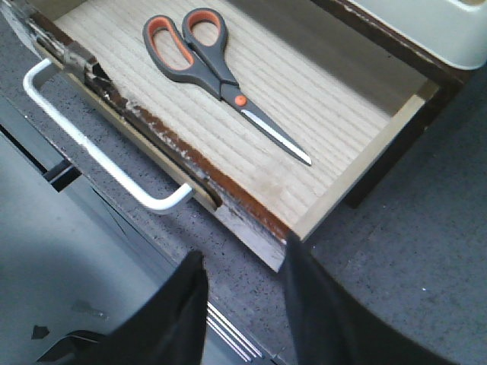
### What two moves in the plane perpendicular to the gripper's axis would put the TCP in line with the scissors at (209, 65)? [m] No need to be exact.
left: 0.03, up: 0.04

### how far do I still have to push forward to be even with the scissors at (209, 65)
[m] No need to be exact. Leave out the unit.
0.24

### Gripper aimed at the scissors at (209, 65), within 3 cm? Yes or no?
No.

